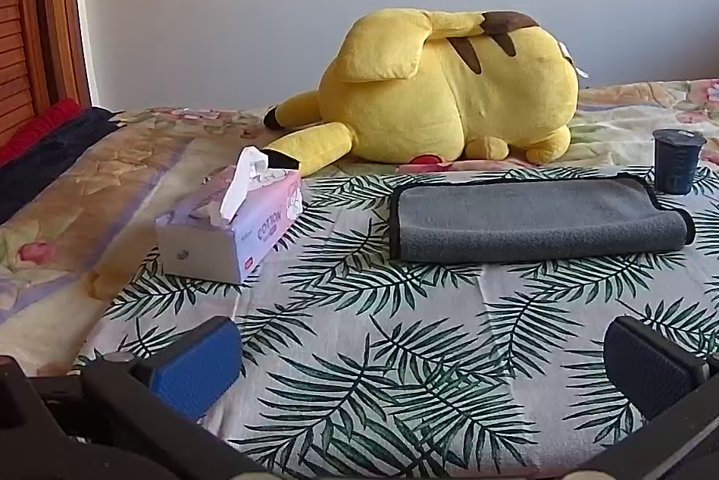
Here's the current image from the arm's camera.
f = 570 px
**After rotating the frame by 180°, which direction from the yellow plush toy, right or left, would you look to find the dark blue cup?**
Left

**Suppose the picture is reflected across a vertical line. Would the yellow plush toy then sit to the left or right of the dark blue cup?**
Right

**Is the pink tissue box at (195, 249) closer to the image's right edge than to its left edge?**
No

